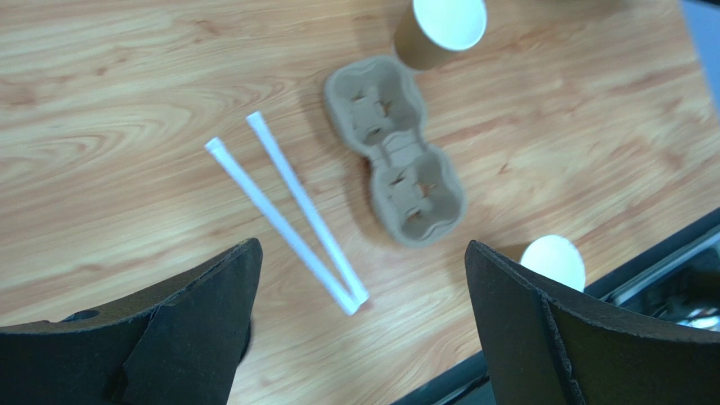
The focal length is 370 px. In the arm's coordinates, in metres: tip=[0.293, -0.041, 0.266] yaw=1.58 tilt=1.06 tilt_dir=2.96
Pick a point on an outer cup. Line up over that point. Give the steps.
Outer cup: at (441, 27)
Where the gripper would land: (289, 258)
Error right in the image ≈ 0.136 m
Error up in the image ≈ 0.240 m
Image right, in the arm's axes = (cos(yaw), sin(yaw)) = (cos(1.58), sin(1.58)) = (-0.009, 1.000)
Image up, in the arm's axes = (-sin(yaw), cos(yaw)) = (-1.000, -0.009)
Move = error right · image right + error up · image up = 0.136 · (-0.009, 1.000) + 0.240 · (-1.000, -0.009) = (-0.241, 0.134) m
Goal = tip + move = (0.293, -0.041) + (-0.241, 0.134) = (0.052, 0.093) m
Length of the move = √((-0.241)² + 0.134²) = 0.276 m
Already lined up (within 0.02 m)? 0.276 ≥ 0.02, so no
